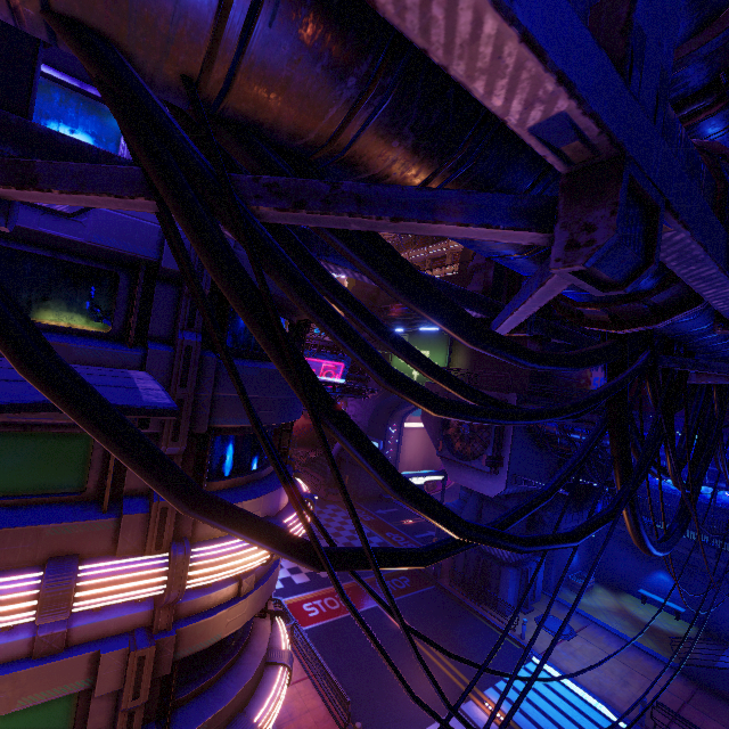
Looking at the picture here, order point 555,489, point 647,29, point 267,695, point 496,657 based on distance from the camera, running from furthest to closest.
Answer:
point 496,657
point 267,695
point 555,489
point 647,29

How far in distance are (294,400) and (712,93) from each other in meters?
8.77

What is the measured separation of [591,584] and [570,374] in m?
15.4

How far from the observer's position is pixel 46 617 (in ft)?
18.4

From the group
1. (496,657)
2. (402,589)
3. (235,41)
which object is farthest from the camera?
(402,589)

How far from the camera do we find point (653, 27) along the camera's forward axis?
1.26m

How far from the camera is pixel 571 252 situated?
48.3 inches

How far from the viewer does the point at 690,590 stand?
2386 centimetres

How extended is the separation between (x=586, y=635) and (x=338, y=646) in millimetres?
14646

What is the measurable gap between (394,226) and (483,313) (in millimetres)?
2655

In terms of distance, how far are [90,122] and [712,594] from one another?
3680cm

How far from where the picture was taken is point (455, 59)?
0.89 m

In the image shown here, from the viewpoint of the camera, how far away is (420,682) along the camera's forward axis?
16.5 m

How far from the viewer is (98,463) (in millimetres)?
6793

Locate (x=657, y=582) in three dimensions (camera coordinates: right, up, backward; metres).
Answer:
(20.32, -15.11, -25.25)

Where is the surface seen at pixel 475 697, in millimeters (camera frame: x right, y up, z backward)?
(4894, -14682, -16062)

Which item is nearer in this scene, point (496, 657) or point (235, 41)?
point (235, 41)

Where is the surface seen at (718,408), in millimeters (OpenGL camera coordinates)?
(5852, -726, -6031)

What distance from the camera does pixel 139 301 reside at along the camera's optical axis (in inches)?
264

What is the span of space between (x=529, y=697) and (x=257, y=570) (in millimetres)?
15937

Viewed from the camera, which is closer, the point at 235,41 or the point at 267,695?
the point at 235,41

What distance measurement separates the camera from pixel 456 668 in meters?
17.6

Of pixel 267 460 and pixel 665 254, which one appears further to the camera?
pixel 267 460
